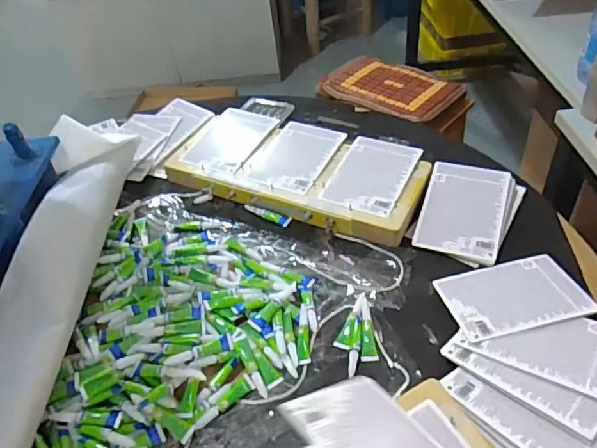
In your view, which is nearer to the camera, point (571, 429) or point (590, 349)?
point (571, 429)

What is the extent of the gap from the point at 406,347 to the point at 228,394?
0.221 metres

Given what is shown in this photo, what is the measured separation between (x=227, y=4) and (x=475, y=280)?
6.986ft

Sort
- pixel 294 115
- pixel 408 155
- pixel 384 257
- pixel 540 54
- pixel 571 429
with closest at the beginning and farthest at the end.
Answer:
pixel 571 429
pixel 384 257
pixel 408 155
pixel 294 115
pixel 540 54

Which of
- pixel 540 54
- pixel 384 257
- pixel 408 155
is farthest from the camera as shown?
pixel 540 54

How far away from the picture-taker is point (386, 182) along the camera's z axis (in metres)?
0.783

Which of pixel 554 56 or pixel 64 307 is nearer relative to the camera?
pixel 64 307

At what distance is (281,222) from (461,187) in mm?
280

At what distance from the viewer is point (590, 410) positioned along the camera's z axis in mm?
510

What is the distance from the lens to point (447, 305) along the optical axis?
0.654 meters

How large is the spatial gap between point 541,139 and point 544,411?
56.59 inches

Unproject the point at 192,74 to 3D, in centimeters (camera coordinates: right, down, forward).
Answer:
(-54.6, -76.8, 259.4)

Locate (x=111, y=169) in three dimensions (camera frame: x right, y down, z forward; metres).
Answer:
(-0.295, -0.086, 0.799)

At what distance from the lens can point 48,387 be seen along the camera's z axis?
57.0 cm

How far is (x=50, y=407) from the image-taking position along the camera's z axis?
0.587m

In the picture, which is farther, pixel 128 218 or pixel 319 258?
pixel 128 218

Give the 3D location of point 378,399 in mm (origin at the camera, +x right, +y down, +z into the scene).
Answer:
(78, 170, 495)

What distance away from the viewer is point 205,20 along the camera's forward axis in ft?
8.001

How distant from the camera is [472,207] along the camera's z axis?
0.743 m

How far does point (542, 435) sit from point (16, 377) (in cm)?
54.7

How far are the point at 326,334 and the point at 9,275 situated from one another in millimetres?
387

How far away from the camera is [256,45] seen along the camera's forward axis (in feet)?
8.168

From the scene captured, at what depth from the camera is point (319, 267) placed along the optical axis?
721mm
